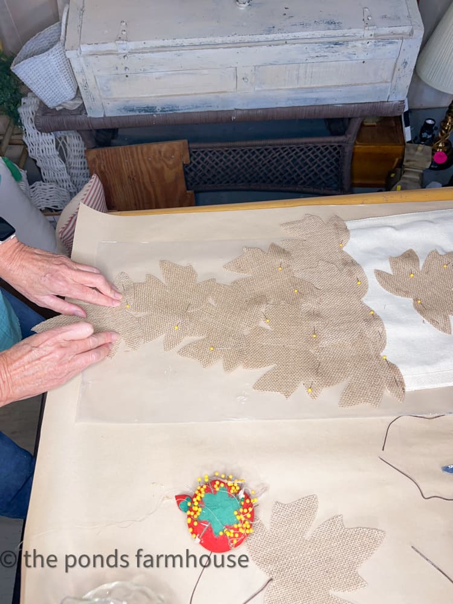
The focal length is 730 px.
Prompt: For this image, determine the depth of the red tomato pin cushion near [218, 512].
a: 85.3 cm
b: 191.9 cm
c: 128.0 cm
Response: a

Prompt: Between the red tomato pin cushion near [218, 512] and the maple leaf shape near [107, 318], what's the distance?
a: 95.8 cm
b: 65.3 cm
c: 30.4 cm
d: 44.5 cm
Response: c

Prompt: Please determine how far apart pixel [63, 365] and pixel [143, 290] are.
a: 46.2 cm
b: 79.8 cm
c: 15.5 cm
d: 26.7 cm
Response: c

